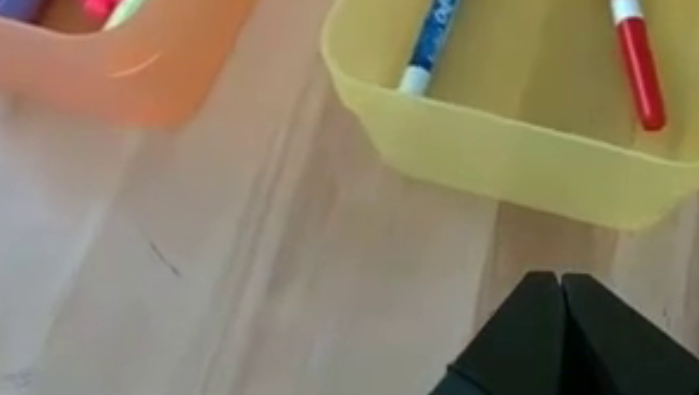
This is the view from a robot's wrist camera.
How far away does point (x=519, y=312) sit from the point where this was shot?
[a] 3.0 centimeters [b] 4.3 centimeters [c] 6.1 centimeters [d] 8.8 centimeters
[d] 8.8 centimeters
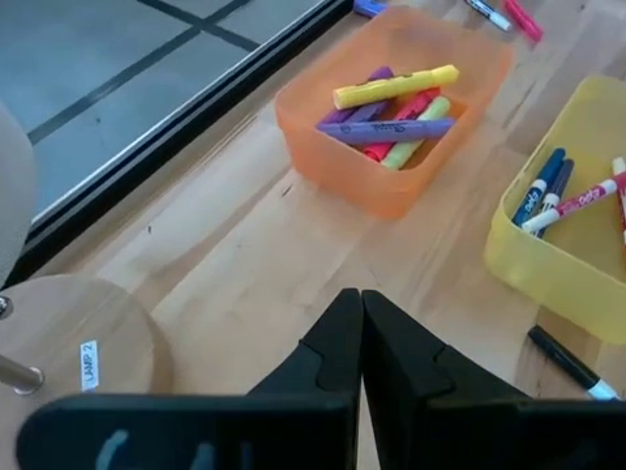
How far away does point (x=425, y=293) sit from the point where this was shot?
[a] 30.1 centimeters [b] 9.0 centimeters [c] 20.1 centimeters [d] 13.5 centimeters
[a] 30.1 centimeters
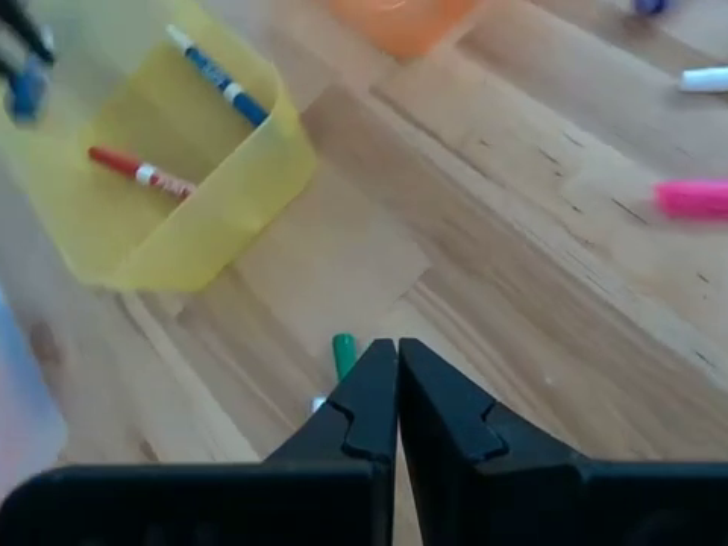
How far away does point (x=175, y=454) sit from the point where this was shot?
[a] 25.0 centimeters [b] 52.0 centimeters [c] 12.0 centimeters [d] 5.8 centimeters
[a] 25.0 centimeters
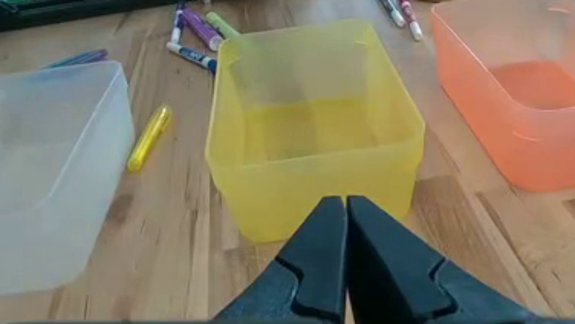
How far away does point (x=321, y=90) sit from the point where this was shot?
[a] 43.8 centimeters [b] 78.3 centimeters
[a] 43.8 centimeters
